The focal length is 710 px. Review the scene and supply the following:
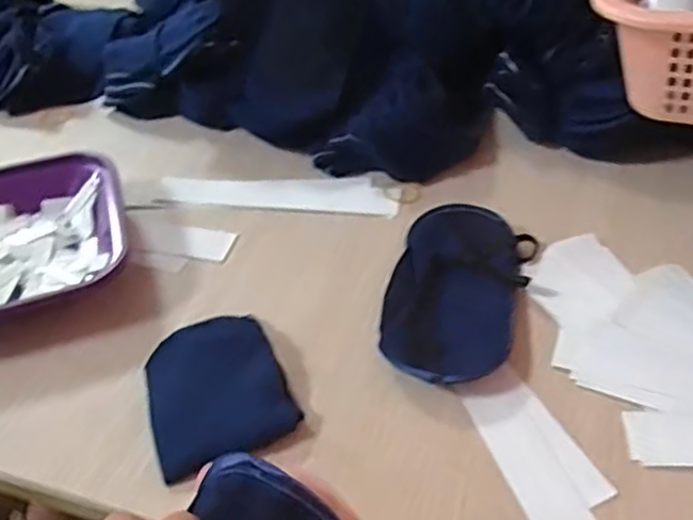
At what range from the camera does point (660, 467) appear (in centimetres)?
41.2

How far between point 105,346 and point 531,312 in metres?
0.305

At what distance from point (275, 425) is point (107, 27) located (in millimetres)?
570

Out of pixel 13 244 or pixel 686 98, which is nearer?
pixel 686 98

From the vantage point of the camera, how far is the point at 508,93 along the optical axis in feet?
2.116

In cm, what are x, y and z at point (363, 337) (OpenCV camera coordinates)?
(1.2, 5.4, 49.5)

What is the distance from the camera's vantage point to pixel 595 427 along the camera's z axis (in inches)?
17.12

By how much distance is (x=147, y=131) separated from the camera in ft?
2.383

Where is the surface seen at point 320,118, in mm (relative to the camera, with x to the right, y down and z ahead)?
(-24, -130, 648)

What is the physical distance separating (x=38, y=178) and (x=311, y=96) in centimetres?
25.3

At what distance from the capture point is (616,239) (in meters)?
0.554

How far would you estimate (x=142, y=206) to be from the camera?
0.625 m

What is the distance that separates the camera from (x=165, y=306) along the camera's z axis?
1.739 ft

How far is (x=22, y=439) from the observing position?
18.18 inches

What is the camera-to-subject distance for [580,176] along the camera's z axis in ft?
2.037

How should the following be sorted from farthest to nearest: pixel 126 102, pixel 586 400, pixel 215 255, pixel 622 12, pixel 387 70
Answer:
1. pixel 126 102
2. pixel 387 70
3. pixel 215 255
4. pixel 622 12
5. pixel 586 400

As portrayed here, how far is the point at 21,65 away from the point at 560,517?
0.682 metres

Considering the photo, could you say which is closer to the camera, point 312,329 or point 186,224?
point 312,329

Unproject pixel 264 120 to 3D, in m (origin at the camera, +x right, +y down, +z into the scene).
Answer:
(-0.075, -0.128, 0.648)

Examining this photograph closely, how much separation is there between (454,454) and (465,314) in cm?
10.9

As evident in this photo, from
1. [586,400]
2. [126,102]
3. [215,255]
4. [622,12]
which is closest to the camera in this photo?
[586,400]

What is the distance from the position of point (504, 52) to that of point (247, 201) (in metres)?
0.268

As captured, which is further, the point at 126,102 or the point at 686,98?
the point at 126,102
